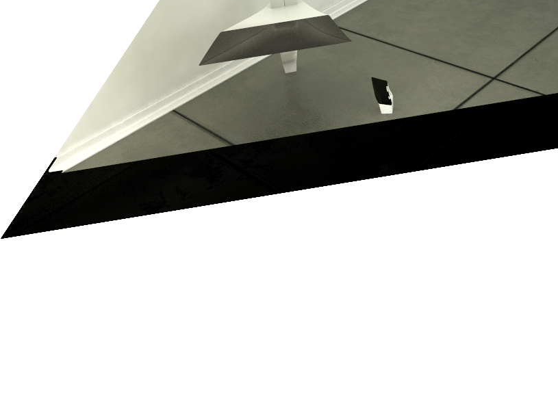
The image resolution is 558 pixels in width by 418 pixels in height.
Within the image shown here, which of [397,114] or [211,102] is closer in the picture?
[397,114]

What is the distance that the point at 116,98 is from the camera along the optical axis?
1.53 meters

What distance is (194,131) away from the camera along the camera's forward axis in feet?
5.08

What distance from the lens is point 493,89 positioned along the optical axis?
152 cm

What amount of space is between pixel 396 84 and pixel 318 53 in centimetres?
30

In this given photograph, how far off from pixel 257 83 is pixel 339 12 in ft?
1.54

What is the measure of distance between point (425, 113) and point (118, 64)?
0.77 meters

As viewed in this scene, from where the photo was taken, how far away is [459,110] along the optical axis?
1641mm

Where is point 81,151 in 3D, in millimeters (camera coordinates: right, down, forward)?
(-500, -146, 1526)

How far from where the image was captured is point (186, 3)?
1546 mm

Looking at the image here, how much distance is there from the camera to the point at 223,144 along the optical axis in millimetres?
1491

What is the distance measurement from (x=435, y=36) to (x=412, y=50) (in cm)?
11

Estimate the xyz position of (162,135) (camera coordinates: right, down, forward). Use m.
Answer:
(-0.30, -0.19, 1.55)

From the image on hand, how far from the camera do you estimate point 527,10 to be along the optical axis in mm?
1809

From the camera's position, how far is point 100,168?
62.9 inches

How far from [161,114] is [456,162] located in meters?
0.78

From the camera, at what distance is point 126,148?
5.01 feet

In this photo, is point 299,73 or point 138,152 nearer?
point 138,152

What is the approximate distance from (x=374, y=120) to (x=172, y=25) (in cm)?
58

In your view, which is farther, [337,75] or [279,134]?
[337,75]

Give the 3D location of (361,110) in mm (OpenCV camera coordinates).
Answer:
(209, -251, 1524)
